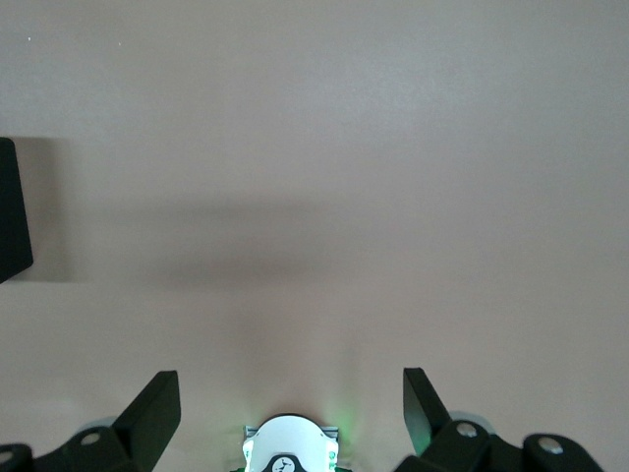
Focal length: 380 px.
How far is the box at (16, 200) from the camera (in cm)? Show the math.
Actual size ~ 19.3 cm
Endpoints: (16, 157), (16, 274)
Size in pixels = 274 - 157 = 117 px
Depth = focal length * actual size / size in pixels = 380 * 19.3 / 117 = 62.7 cm
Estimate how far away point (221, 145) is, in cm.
60.8
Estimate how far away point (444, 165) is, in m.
0.606
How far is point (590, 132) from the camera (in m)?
0.586
